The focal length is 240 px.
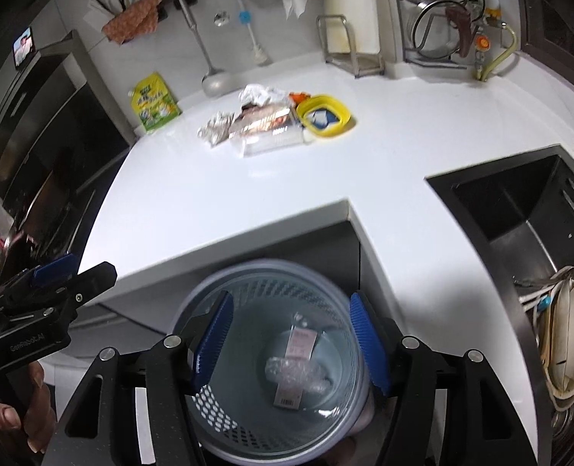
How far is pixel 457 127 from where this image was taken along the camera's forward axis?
27.1 cm

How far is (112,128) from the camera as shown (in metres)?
0.522

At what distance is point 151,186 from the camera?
0.383 m

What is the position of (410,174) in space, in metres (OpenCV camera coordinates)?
(0.141, -0.068, 0.238)

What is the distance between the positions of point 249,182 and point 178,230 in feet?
0.366

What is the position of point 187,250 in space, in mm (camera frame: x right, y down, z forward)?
(-118, 19, 259)

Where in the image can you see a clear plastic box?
(275, 142)

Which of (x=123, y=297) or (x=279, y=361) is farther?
(x=279, y=361)

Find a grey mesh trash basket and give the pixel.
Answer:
(199,309)

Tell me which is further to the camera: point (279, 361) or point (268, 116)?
point (279, 361)

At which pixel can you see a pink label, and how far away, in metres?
(300, 343), 0.439 metres

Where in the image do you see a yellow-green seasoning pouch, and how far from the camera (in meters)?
(155,102), 0.561 meters

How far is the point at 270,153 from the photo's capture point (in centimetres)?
32.6

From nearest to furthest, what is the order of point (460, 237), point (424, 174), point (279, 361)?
point (460, 237), point (424, 174), point (279, 361)

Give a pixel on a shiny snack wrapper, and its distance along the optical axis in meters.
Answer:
(264,123), 0.361 meters

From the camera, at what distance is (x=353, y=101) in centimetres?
37.2

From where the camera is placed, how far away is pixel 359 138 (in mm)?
298

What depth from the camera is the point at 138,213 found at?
0.342 metres

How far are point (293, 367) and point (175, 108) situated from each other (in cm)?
77.0

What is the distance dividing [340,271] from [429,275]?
0.765ft

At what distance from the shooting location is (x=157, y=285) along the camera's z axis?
0.326 m

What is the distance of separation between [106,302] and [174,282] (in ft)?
0.610

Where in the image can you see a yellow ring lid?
(325, 116)
